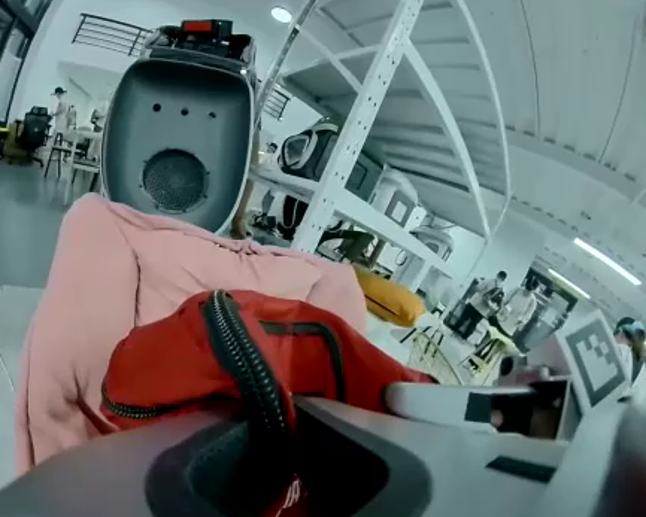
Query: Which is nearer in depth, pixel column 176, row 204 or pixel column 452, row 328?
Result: Should be pixel column 176, row 204.
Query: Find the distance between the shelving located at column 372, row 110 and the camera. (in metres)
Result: The shelving located at column 372, row 110 sits about 0.448 m away.
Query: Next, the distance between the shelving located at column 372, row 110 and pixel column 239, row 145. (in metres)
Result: Just about 0.299 m.
